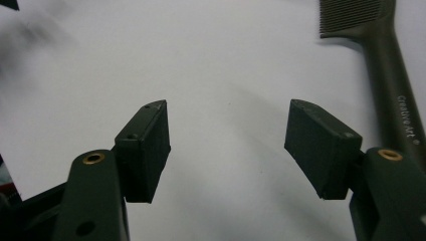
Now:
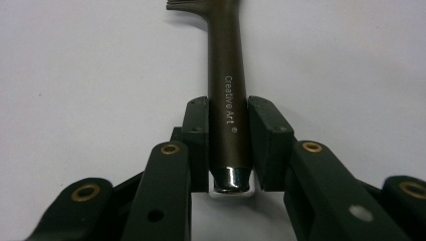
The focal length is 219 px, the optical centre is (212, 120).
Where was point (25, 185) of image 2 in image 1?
[235, 168]
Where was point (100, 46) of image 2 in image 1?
[268, 63]
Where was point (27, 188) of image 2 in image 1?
[237, 170]
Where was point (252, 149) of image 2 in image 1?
out of view
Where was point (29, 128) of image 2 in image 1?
[227, 127]
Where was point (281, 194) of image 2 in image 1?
on the gripper
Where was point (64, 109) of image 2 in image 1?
[250, 114]
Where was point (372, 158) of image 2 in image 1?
out of view
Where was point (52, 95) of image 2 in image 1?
[238, 103]
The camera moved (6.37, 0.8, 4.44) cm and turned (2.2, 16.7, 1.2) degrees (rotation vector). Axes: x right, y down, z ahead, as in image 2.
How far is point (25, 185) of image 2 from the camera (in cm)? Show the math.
Match in image 1: (235, 168)
Lens distortion: small
With the camera's turn undone = (235, 168) rotated by (-2.2, -16.7, -1.2) degrees = (172, 178)
Disparity in x = 172 - 25 = 147 px
Pixels from centre = 172 - 212 = -40 px
Depth = (focal length · move right - pixels from centre · move ahead) / disparity = (219 · 6.37 - (-40) · 4.44) / 147 = (1395.03 - (-177.6)) / 147 = 1572.63 / 147 = 10.7 cm
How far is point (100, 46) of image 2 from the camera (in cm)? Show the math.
Match in image 1: (268, 63)
Lens distortion: small
With the camera's turn undone = (268, 63) rotated by (-2.2, -16.7, -1.2) degrees = (202, 73)
Disparity in x = 202 - 100 = 102 px
Pixels from centre = 202 - 212 = -10 px
Depth = (focal length · move right - pixels from centre · move ahead) / disparity = (219 · 6.37 - (-10) · 4.44) / 102 = (1395.03 - (-44.4)) / 102 = 1439.43 / 102 = 14.1 cm
